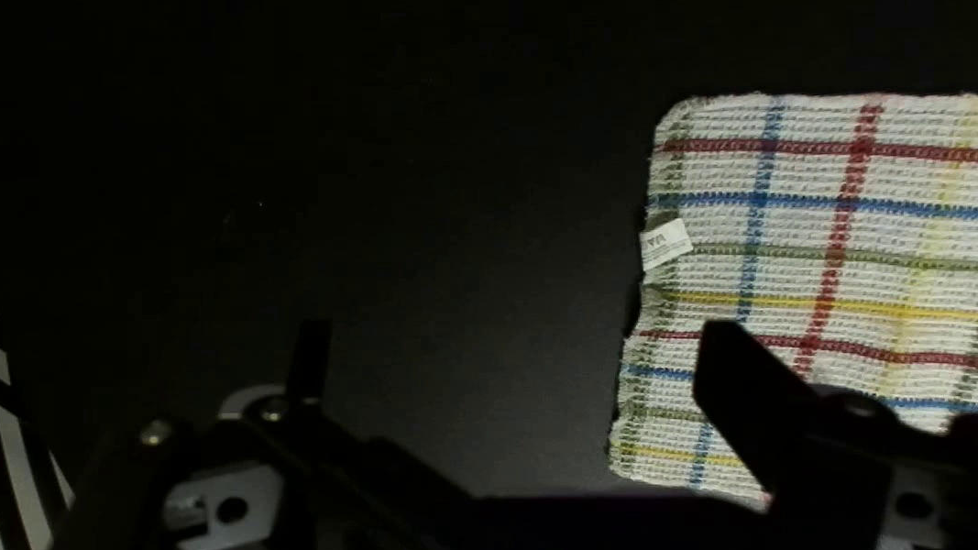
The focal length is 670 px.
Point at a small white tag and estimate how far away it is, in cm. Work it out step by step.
Pixel: (666, 244)
Opposite edges: (641, 253), (686, 234)
Apparent size = √((686 − 641)² + (253 − 234)²) = 49 px
Actual size ≈ 2.6 cm
Depth = focal length × actual size ÷ apparent size = 670 × 2.6 ÷ 49 = 35.6 cm
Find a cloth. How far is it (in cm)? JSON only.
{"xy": [817, 186], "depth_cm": 35.5}
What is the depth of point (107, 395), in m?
0.538
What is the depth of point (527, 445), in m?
0.458
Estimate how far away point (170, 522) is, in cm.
10.1
